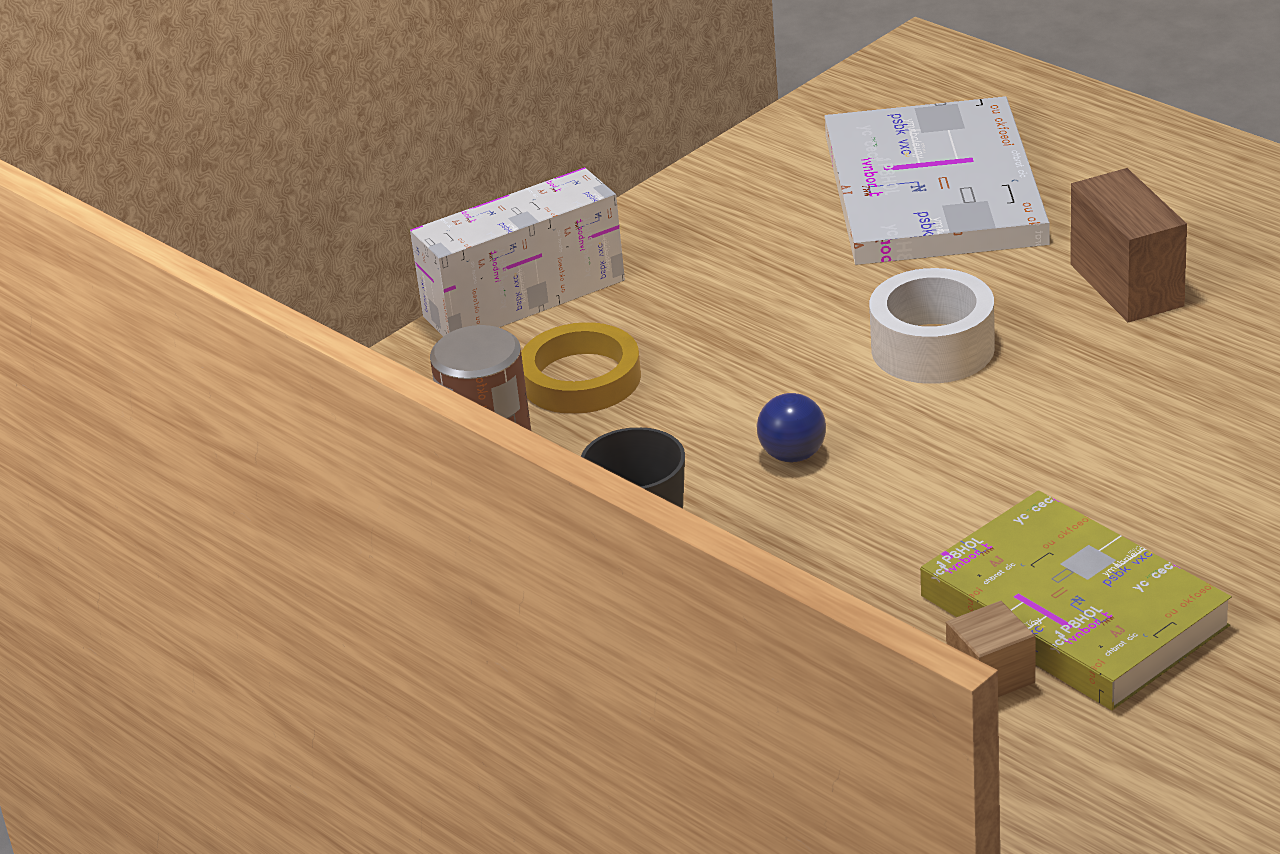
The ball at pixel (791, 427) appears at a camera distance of 7.6 ft.
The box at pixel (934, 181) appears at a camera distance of 8.7 ft.
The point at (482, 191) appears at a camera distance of 9.5 ft.
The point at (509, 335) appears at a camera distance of 7.7 ft.
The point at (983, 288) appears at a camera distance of 8.1 ft.
